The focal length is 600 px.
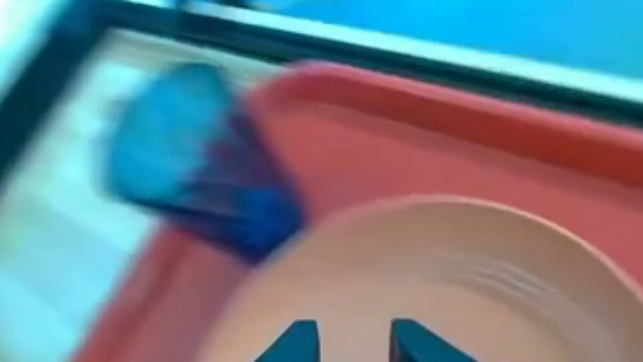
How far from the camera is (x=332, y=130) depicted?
42.9cm

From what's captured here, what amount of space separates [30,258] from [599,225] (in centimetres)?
43.5

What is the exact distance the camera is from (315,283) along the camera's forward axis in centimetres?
35.1

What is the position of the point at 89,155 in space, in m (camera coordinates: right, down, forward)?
(-0.207, -0.023, 0.535)

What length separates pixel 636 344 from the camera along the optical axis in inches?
10.20

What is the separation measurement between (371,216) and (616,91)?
15.6cm

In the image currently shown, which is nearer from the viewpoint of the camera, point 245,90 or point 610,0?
point 245,90

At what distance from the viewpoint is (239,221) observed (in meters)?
0.347

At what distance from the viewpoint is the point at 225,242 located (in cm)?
37.0

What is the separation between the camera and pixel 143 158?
0.315 metres

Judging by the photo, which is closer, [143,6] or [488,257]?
[488,257]

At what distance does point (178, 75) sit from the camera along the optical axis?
33.8 cm

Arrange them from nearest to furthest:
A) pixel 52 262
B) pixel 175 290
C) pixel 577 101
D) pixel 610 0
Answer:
pixel 577 101 → pixel 175 290 → pixel 52 262 → pixel 610 0

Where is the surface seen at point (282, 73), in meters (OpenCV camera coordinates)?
(-0.029, -0.077, 0.446)

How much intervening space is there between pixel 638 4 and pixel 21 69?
1.284 metres

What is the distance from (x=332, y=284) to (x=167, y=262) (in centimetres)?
13.7

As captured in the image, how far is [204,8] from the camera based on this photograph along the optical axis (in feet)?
1.779

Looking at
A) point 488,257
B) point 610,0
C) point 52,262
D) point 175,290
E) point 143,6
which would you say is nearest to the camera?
point 488,257

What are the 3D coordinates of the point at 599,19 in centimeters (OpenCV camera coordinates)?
(61.9, -35.6, 139.9)

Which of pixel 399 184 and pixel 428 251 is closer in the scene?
pixel 428 251

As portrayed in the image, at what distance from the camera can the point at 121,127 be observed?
33.6 cm

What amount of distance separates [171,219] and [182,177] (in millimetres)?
36

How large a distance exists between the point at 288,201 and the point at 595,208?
17.3cm
